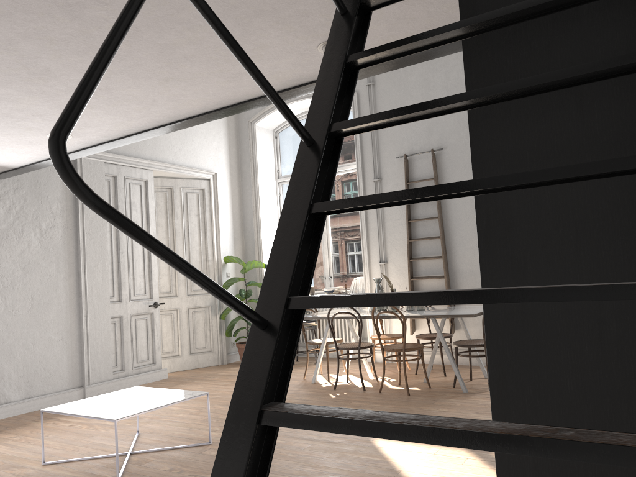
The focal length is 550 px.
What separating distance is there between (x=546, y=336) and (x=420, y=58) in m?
2.09

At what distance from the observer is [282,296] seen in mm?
1198

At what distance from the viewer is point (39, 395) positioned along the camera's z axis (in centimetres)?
591

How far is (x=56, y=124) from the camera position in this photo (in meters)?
0.82

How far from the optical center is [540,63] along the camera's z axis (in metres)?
1.61

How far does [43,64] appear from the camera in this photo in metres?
2.97

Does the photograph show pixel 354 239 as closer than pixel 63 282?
No

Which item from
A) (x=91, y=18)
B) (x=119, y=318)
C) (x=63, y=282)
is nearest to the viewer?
(x=91, y=18)

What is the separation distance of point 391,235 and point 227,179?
2871 millimetres

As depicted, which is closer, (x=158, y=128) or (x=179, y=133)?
(x=158, y=128)

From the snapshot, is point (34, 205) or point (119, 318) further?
point (119, 318)

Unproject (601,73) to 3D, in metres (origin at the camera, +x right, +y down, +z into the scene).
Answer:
(0.57, -0.34, 1.11)

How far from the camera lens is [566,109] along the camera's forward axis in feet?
5.14

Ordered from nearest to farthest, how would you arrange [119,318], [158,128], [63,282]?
[158,128]
[63,282]
[119,318]

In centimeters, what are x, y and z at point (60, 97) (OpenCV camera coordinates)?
(-164, -92, 350)

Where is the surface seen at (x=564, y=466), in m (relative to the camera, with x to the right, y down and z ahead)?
(0.69, 0.63, 1.55)

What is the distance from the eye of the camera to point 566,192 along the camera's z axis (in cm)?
156

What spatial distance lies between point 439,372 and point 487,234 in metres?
5.22

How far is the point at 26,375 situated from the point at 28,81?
3770 mm

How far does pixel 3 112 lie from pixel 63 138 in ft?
11.3

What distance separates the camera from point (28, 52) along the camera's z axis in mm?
2815

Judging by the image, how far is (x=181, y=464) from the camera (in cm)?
378

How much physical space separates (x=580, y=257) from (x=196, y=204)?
7245 millimetres
